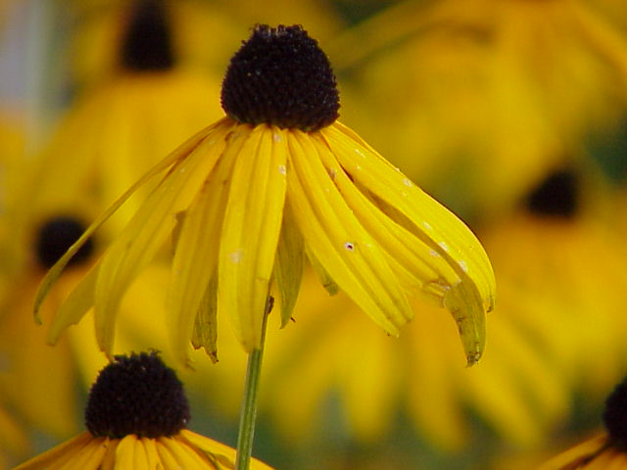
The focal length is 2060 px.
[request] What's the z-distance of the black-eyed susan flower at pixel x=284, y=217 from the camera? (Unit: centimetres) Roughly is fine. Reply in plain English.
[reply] I'd estimate 28 centimetres.
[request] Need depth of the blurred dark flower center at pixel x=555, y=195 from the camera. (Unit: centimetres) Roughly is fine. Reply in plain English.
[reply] Roughly 59 centimetres from the viewpoint.
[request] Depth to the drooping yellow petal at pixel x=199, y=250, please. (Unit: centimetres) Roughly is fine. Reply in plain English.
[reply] Maybe 27 centimetres.
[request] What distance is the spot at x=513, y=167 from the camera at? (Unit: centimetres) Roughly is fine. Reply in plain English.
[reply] It's roughly 56 centimetres from the lens.
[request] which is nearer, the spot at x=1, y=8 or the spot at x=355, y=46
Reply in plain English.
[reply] It's the spot at x=355, y=46.
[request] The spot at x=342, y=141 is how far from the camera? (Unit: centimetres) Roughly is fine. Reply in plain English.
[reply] 29 centimetres, roughly.
